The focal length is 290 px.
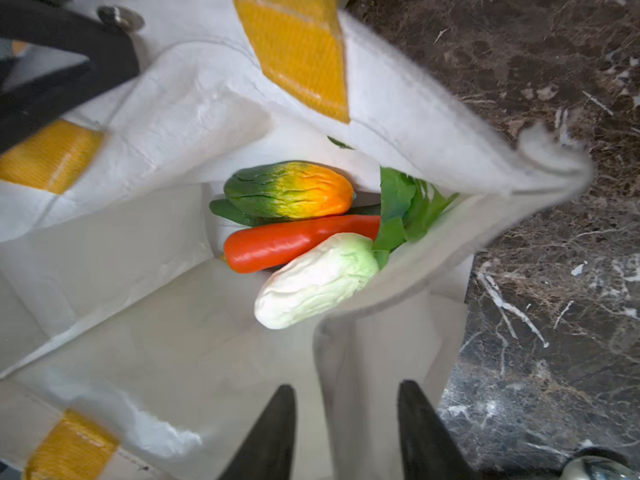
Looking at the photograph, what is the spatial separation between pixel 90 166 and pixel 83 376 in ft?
0.486

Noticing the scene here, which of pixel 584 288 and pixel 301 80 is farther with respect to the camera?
pixel 584 288

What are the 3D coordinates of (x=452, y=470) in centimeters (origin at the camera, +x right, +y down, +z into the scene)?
(2.8, 4.5, 5.8)

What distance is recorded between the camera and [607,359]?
0.218m

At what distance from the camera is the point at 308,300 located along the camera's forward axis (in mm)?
234

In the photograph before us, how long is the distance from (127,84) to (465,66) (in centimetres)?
27.0

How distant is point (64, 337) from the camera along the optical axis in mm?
217

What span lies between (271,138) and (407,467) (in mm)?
210

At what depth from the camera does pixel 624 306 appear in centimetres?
21.3

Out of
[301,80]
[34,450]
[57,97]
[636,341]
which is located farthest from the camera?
[636,341]

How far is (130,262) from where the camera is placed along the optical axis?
250mm

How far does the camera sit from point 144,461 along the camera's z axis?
201mm

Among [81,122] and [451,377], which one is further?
[451,377]

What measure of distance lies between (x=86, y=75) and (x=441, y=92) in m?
0.131

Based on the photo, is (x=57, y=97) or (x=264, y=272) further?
(x=264, y=272)

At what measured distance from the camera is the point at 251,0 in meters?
0.084

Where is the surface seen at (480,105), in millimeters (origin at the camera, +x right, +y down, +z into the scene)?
(151, -118, 252)

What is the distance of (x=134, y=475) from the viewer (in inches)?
7.73

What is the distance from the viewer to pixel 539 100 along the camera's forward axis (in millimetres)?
233

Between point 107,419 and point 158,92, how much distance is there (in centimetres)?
19.9

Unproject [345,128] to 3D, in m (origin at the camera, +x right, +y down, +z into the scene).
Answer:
(0.009, -0.036, 0.098)

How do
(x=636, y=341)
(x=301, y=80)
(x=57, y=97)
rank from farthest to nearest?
(x=636, y=341)
(x=57, y=97)
(x=301, y=80)

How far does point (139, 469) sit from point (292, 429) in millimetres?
173
